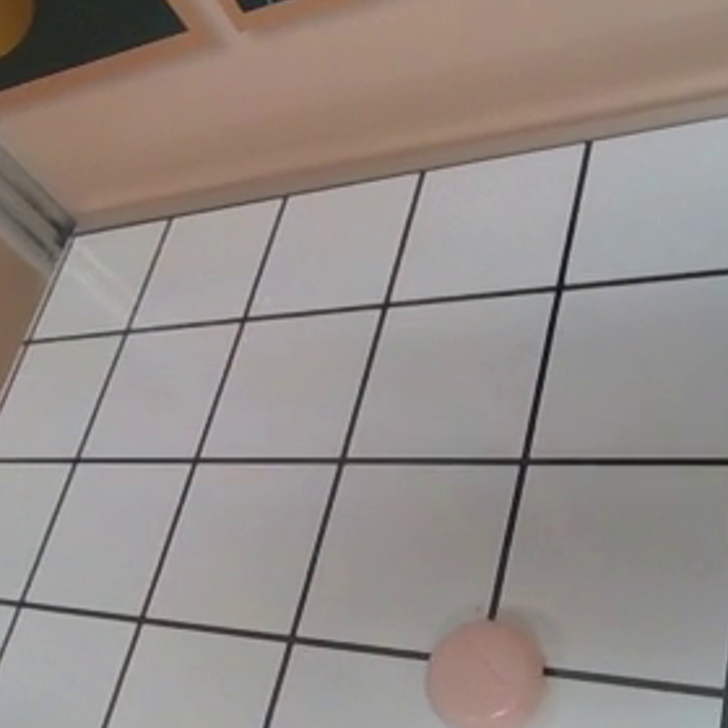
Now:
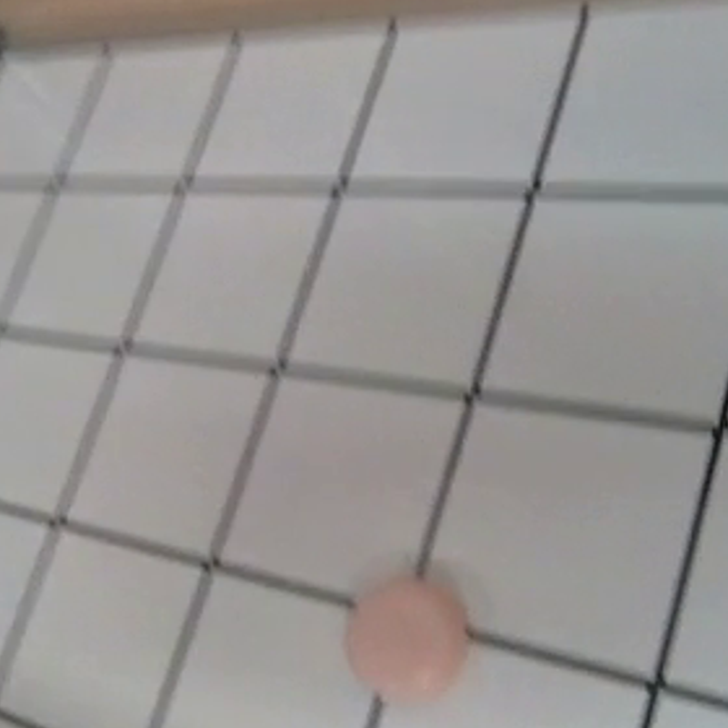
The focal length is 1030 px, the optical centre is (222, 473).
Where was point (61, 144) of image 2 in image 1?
[125, 304]
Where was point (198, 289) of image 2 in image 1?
[263, 404]
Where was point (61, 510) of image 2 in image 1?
[143, 609]
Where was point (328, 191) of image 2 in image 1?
[375, 312]
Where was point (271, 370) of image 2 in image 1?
[336, 461]
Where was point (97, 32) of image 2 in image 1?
[159, 212]
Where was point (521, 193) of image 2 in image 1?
[549, 290]
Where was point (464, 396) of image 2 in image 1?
[517, 462]
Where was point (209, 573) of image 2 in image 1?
[290, 646]
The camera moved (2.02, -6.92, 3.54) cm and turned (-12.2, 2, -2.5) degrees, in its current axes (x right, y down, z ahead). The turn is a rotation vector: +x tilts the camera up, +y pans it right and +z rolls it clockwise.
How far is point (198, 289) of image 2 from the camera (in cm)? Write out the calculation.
Match in image 1: (263, 404)
Lens distortion: small
Without the rotation = (263, 404) rotated by (12.2, -2, 2.5) degrees = (236, 178)
Disparity in y = 178 - 289 = -111 px
Pixels from centre = 178 - 473 = -295 px
Depth = (focal length * move down - pixels from centre * move ahead) / disparity = (1030 * (-6.92) - (-295) * 3.54) / (-111) = (-7127.6 - (-1044.3)) / (-111) = -6083.3 / (-111) = 54.8 cm
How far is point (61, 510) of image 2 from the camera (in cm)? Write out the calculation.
Match in image 1: (143, 609)
Lens distortion: small
Without the rotation = (143, 609) rotated by (12.2, -2, 2.5) degrees = (106, 384)
Disparity in y = 384 - 510 = -126 px
Pixels from centre = 384 - 473 = -89 px
Depth = (focal length * move down - pixels from centre * move ahead) / disparity = (1030 * (-6.92) - (-89) * 3.54) / (-126) = (-7127.6 - (-315.06)) / (-126) = -6812.54 / (-126) = 54.1 cm
